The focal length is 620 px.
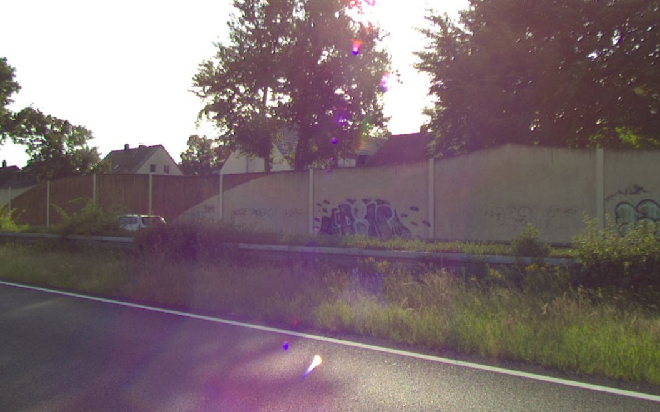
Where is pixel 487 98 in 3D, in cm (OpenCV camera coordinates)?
(592, -392, 2348)

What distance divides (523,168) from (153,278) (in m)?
14.4

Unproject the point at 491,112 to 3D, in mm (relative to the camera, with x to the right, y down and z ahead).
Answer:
(6062, -3427, 23497)

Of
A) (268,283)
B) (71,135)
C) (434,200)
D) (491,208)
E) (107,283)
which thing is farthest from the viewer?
(71,135)

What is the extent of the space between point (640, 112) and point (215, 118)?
20.4m

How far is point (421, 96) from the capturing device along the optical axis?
2283 cm

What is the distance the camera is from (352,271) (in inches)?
396

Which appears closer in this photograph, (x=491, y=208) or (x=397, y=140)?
(x=491, y=208)

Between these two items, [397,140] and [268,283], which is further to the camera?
[397,140]

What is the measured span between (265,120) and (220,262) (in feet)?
80.8

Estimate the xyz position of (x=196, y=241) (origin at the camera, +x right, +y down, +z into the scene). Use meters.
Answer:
(-2.74, 0.71, 12.70)

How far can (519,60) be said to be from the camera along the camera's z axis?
22920 millimetres

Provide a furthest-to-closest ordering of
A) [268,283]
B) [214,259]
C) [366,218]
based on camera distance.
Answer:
[366,218]
[214,259]
[268,283]

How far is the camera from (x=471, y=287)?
8657 mm

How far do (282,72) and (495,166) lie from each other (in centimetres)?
1351

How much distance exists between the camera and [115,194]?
37.0 m

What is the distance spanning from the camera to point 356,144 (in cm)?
3377

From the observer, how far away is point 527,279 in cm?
857

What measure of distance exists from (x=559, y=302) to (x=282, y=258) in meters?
5.32

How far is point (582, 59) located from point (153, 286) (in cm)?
1836

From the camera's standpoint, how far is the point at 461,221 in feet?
74.4

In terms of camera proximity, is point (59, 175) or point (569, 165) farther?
point (59, 175)

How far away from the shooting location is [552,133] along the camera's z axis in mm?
23749
